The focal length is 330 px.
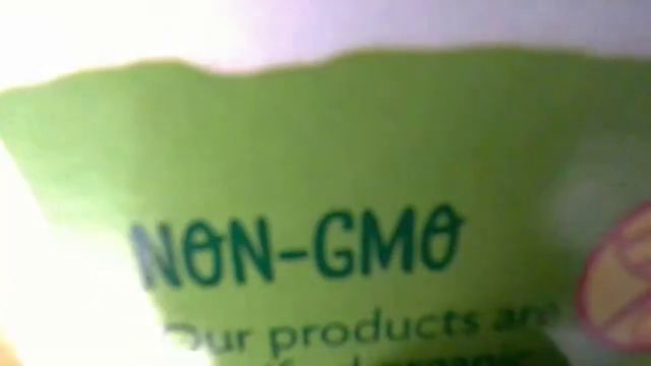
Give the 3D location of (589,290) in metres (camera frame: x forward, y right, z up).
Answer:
(0.032, 0.025, -0.010)

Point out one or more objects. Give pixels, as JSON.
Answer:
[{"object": "green side panel", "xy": [326, 203]}]

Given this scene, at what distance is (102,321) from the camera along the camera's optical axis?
0.031m

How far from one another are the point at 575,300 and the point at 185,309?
0.038 meters

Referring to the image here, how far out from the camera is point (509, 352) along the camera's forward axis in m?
0.034

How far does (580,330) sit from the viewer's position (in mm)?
33

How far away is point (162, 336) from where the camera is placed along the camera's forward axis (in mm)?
31

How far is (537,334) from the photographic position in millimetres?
33

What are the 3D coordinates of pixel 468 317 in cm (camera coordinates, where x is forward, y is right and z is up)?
(3.2, 1.4, -1.3)

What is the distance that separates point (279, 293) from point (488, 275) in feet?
0.064

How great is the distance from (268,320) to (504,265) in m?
0.023

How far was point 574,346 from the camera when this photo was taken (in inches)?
1.34

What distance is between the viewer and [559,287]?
3.1 centimetres

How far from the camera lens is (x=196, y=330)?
0.102ft
